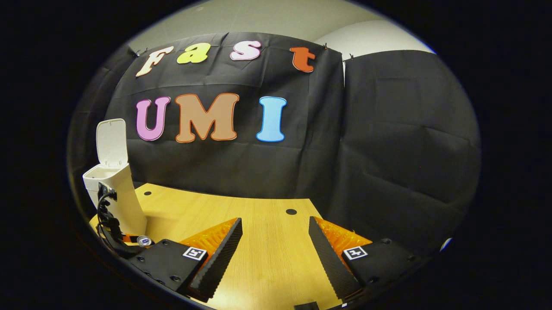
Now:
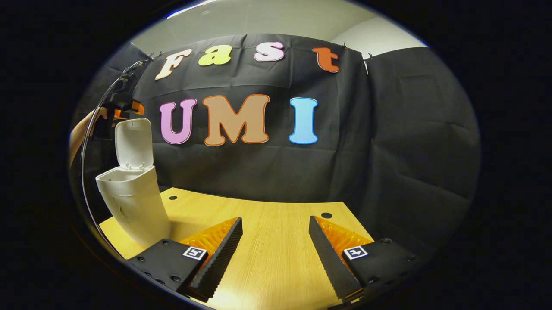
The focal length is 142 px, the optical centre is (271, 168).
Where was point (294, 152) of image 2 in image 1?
[261, 149]
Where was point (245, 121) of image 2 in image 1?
[214, 119]
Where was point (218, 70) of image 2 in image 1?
[194, 68]
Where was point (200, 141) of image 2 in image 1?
[172, 137]
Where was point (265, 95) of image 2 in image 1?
[235, 94]
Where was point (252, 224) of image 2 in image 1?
[218, 218]
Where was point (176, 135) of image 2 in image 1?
[150, 132]
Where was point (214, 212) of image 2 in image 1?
[186, 206]
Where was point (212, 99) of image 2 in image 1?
[184, 97]
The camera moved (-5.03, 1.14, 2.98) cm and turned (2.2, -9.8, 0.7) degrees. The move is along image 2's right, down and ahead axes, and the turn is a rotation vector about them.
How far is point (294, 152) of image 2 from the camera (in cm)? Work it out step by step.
Same point in image 1: (261, 149)
Lens distortion: small
Without the rotation = (261, 149) rotated by (-2.2, 9.8, -0.7) degrees = (285, 154)
Disparity in x = 285 - 294 = -9 px, too small to triangulate
Estimated depth ≈ 72.6 cm
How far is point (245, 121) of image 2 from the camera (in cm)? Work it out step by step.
Same point in image 1: (214, 119)
Lens distortion: too large to triangulate
Estimated depth ≈ 69.0 cm
